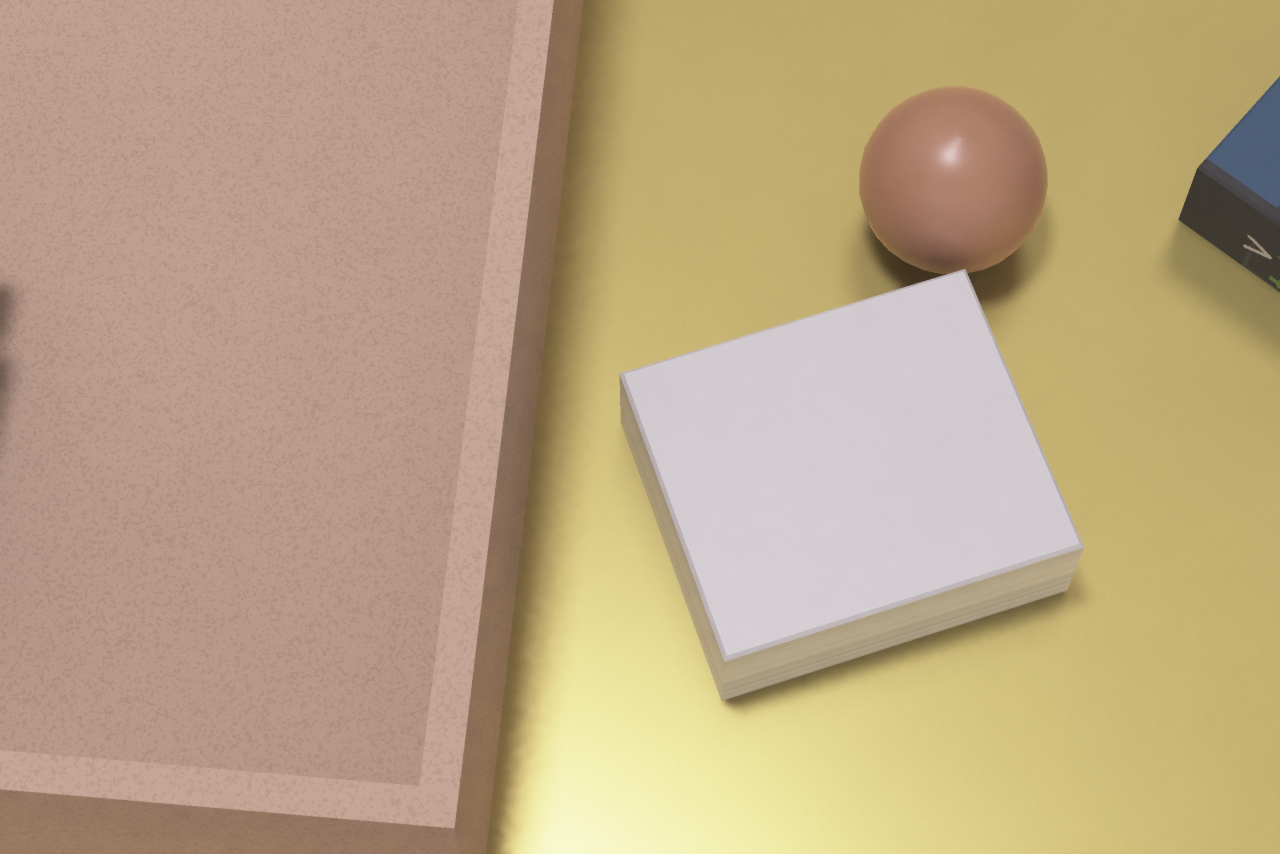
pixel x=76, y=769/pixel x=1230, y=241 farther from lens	Pixel x=1230, y=241
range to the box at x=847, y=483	593 mm
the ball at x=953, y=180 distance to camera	609 mm
